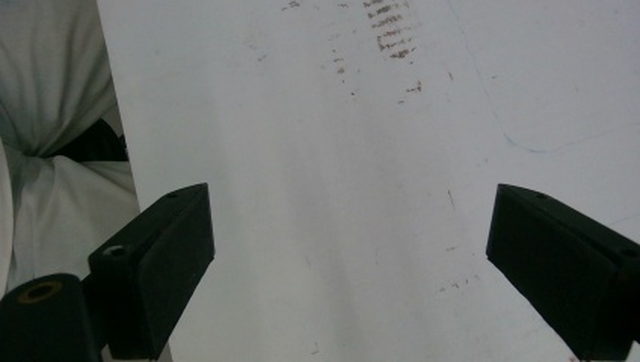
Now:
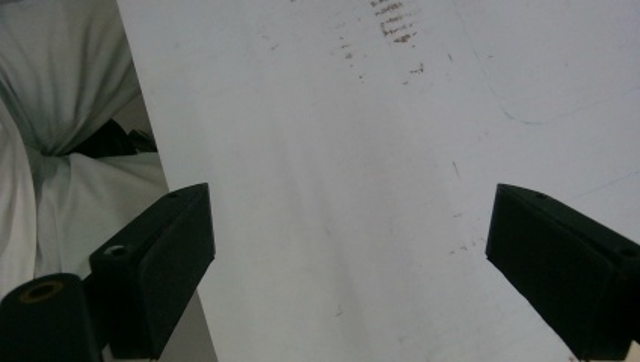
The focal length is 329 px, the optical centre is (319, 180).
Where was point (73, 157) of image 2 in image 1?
[57, 160]
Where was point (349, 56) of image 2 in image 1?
[341, 71]
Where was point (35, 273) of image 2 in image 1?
[10, 281]
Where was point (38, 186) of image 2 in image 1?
[18, 190]
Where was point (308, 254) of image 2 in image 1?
[287, 285]
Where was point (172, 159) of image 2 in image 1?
[147, 176]
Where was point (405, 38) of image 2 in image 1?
[402, 53]
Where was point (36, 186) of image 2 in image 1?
[16, 190]
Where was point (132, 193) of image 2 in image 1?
[113, 202]
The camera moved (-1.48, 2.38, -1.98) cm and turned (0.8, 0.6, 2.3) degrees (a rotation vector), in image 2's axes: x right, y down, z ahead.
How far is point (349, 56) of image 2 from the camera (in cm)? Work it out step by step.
Same point in image 1: (341, 71)
Lens distortion: small
Without the rotation = (341, 71) rotated by (-0.8, -0.6, -2.3) degrees = (333, 75)
Parallax in y = 75 - 56 = 19 px
Pixels from centre = 75 - 180 = -105 px
Depth = (focal length * move down - pixels from centre * move ahead) / parallax = (329 * 2.38 - (-105) * (-1.98)) / 19 = (783.02 - 207.9) / 19 = 575.12 / 19 = 30.3 cm
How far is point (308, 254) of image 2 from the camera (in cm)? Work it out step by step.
Same point in image 1: (287, 285)
Lens distortion: small
Without the rotation = (287, 285) rotated by (-0.8, -0.6, -2.3) degrees = (288, 291)
Parallax in y = 291 - 254 = 37 px
Pixels from centre = 291 - 180 = 111 px
Depth = (focal length * move down - pixels from centre * move ahead) / parallax = (329 * 2.38 - 111 * (-1.98)) / 37 = (783.02 - (-219.78)) / 37 = 1002.8 / 37 = 27.1 cm
